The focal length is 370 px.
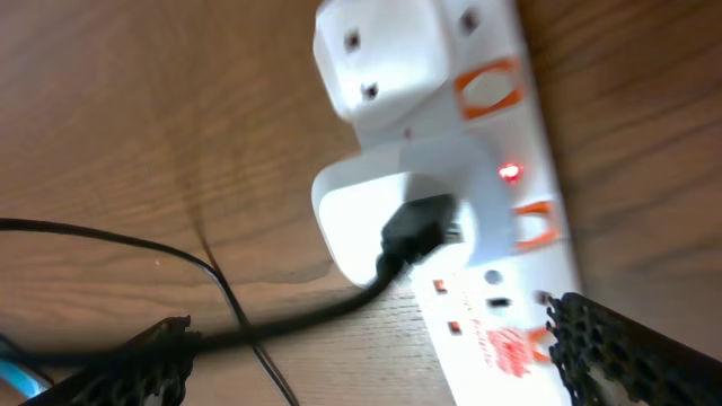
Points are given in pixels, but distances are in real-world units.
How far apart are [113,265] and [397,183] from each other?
28.6 cm

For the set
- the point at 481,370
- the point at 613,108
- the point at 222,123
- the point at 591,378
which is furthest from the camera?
the point at 222,123

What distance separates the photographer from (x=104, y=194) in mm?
264

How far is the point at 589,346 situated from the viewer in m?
0.072

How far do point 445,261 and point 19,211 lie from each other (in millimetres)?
380

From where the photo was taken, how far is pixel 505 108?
0.127 m

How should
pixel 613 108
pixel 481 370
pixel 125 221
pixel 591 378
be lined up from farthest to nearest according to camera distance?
pixel 125 221 → pixel 481 370 → pixel 613 108 → pixel 591 378

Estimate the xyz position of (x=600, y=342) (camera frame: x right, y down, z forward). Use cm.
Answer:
(4.8, 2.8, 7.1)

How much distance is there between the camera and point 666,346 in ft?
0.203

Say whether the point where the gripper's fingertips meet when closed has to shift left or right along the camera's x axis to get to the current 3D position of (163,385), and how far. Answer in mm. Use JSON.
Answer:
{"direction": "left", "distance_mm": 46}

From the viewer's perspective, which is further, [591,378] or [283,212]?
[283,212]

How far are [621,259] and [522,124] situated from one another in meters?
0.079

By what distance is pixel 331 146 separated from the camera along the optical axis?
182mm

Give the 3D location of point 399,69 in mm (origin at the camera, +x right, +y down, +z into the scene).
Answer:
(14, -45, 126)

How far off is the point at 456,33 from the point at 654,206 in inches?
4.10

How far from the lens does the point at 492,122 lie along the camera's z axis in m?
0.128

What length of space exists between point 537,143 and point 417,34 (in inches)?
2.25

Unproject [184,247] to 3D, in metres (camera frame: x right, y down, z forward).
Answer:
(-0.120, 0.032, 0.253)

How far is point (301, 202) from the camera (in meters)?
0.201

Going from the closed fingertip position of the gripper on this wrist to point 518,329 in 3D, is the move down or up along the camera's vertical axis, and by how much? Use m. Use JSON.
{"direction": "down", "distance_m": 0.019}

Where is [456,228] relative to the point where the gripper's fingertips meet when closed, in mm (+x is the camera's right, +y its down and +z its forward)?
(30, -27, 15)

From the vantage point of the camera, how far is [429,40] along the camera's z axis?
0.118 m

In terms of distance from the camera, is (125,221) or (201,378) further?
(201,378)

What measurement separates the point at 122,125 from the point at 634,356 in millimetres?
270

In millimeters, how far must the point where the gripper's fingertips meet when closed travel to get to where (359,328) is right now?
133

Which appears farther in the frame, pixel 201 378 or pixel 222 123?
pixel 201 378

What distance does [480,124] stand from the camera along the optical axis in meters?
0.129
